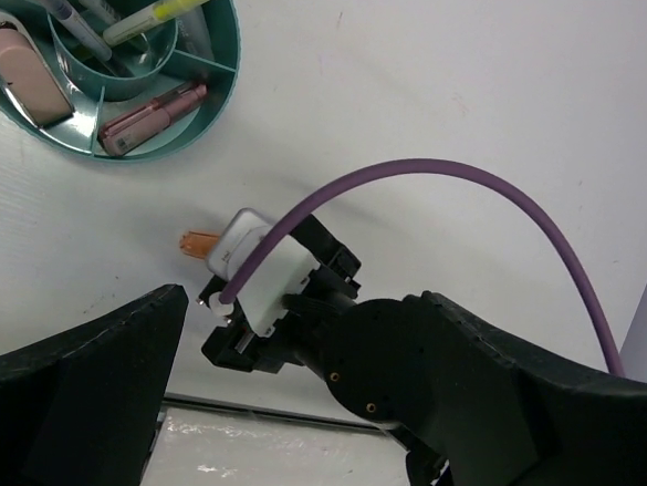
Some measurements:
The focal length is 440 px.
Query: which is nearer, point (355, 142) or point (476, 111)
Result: Point (355, 142)
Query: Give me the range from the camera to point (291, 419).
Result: 46.0 centimetres
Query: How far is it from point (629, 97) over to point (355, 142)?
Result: 49.2 centimetres
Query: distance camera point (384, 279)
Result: 48.7 centimetres
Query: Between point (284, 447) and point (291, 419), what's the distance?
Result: 3.1 centimetres
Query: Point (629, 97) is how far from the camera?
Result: 65.4 centimetres
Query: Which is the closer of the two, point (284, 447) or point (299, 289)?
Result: Point (299, 289)
